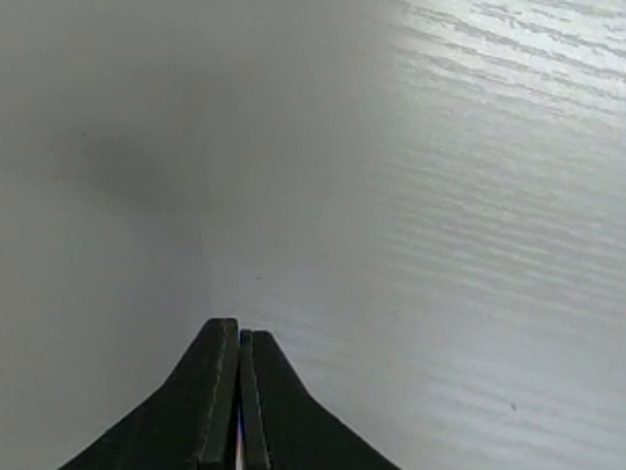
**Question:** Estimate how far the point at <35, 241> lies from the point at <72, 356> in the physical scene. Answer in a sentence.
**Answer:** A straight line from the point at <72, 356> to the point at <35, 241> would be 3.0cm long.

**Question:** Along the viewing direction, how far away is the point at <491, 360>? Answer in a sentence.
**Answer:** The point at <491, 360> lies at roughly 18.8cm from the camera.

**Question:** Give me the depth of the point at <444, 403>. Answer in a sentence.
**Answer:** The point at <444, 403> is at a depth of 19.2cm.

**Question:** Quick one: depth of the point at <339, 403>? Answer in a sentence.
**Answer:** The camera is separated from the point at <339, 403> by 19.2cm.

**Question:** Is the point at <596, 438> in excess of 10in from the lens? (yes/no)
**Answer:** no

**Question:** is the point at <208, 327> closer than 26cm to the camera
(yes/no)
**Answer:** yes

